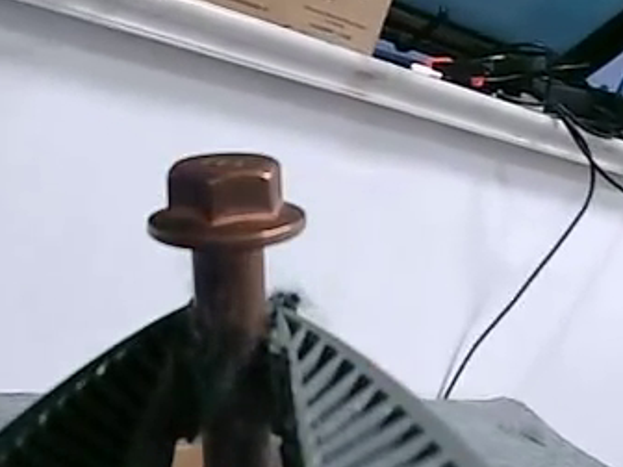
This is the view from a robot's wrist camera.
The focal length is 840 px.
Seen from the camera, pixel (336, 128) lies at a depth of 60.1 centimetres.
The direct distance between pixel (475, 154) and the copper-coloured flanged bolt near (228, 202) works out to 58.9 centimetres.
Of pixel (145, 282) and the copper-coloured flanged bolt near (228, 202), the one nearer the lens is the copper-coloured flanged bolt near (228, 202).
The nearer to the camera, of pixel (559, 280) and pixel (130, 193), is pixel (130, 193).
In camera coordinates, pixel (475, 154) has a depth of 69.1 centimetres.
